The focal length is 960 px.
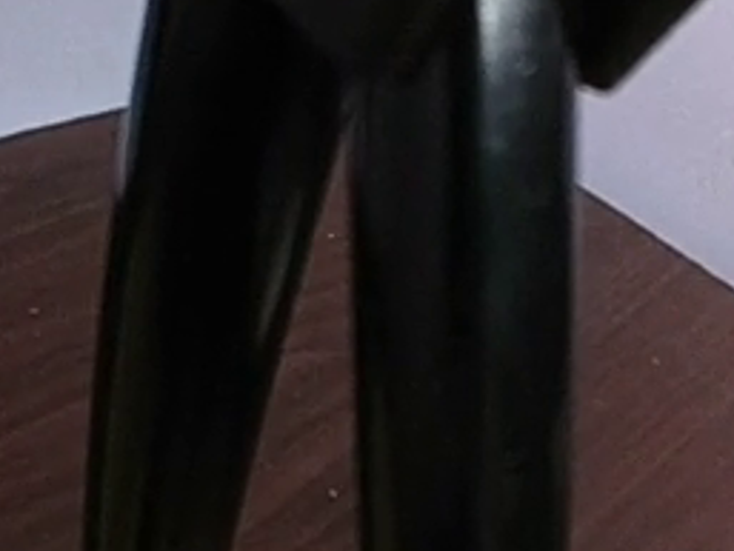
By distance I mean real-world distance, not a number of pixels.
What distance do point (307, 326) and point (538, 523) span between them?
40.4cm

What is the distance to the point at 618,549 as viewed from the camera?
1.270 feet

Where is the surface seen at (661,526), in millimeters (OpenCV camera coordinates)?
(131, 112, 406)

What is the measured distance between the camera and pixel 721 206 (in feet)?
2.181

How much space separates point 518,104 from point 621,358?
0.474 m

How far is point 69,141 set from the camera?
535 mm

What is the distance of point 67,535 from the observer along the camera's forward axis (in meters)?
0.324

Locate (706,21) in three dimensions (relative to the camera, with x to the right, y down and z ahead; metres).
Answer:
(0.237, -0.183, 0.635)

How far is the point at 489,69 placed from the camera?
0.050m

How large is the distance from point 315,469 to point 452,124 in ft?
1.133

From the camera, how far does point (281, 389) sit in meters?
0.416

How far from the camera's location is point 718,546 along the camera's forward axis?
40.3 cm

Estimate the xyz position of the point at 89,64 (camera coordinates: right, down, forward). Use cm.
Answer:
(-16.5, -12.6, 54.9)

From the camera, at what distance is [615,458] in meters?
0.435

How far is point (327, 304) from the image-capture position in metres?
0.476
